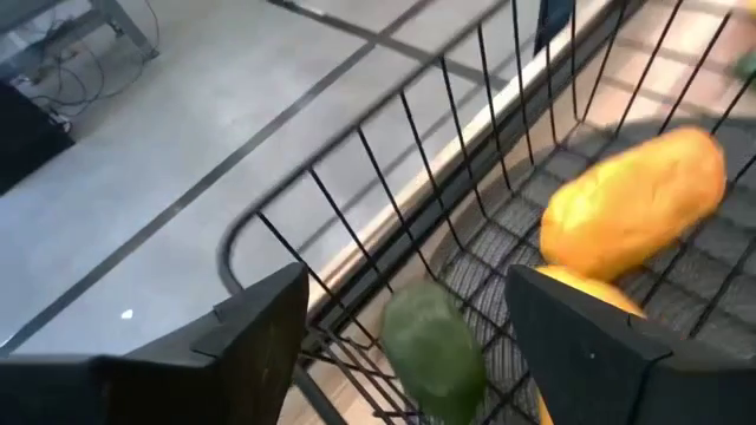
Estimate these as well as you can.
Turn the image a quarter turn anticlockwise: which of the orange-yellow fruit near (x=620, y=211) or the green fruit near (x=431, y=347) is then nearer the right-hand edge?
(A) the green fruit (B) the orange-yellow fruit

A

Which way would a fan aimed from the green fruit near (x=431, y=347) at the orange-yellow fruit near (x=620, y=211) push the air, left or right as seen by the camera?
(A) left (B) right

B

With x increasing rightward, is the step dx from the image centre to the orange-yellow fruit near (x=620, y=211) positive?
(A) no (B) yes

B

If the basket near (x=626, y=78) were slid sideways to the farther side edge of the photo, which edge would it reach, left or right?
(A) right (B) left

B

